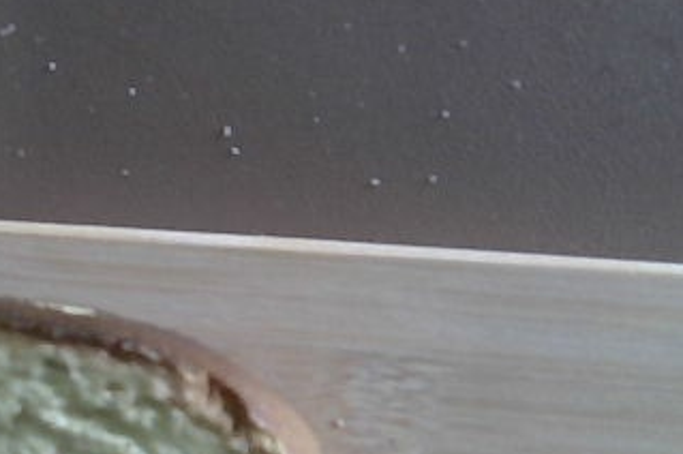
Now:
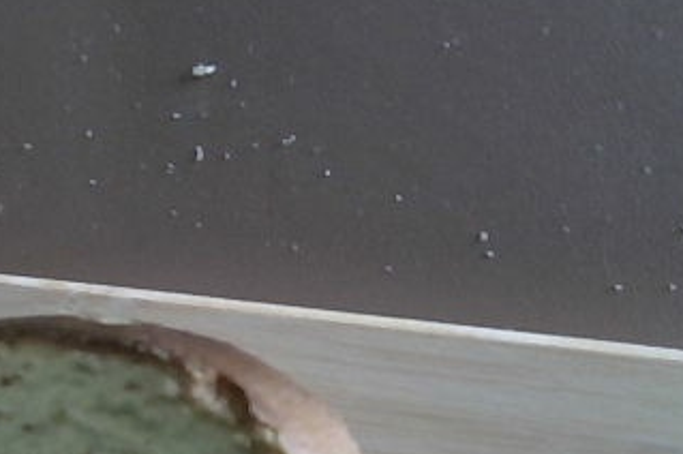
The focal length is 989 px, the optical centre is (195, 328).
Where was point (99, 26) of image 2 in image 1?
out of view
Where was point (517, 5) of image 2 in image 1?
out of view
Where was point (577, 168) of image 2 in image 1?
[325, 49]
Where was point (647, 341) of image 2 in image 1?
[408, 241]
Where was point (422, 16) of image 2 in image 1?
out of view
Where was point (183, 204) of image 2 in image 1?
out of view
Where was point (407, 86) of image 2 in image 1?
out of view
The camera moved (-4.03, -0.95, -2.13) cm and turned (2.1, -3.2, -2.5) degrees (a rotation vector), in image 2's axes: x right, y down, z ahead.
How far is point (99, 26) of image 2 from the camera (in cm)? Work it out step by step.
Same point in image 1: out of view, so can't triangulate
Depth by eye ≈ 20.7 cm
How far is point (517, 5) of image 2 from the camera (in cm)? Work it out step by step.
Same point in image 1: out of view, so can't triangulate
Depth by eye ≈ 19.4 cm
